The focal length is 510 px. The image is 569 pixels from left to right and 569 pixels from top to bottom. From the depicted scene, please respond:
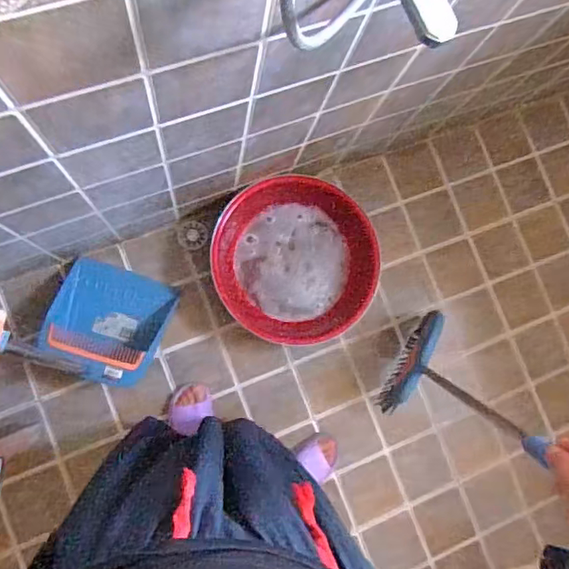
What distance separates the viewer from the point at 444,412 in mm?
1259

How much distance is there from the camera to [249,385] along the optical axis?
4.021 ft

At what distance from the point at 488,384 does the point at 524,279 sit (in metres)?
0.306

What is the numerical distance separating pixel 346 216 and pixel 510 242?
0.466 m

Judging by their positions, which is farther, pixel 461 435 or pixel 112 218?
pixel 461 435

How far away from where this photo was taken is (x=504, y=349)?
51.28 inches

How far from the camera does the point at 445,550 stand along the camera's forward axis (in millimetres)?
1246

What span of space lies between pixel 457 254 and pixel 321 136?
20.96 inches

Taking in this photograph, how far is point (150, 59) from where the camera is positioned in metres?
0.562

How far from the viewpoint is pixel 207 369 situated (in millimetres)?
1220

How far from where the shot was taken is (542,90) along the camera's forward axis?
1362 mm

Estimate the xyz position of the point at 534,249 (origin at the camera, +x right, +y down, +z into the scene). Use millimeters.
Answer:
(685, -94, 1396)

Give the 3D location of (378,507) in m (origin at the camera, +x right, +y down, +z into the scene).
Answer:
(0.227, 0.538, 1.229)

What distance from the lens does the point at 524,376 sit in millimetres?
1295

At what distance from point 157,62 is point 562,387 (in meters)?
1.249

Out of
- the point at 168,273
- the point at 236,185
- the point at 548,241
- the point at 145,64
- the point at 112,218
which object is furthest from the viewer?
the point at 548,241

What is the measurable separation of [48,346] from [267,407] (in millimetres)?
504

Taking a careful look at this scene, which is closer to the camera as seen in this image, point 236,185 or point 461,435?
point 236,185

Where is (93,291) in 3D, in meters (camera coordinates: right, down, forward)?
(-0.433, 0.017, 1.163)

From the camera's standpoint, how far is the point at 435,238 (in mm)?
1319

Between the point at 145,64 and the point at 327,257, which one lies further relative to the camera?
the point at 327,257

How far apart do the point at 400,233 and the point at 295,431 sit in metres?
0.582

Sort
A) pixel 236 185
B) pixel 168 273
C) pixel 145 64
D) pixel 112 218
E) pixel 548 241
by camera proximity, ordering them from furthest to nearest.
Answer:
pixel 548 241 > pixel 168 273 > pixel 236 185 > pixel 112 218 > pixel 145 64
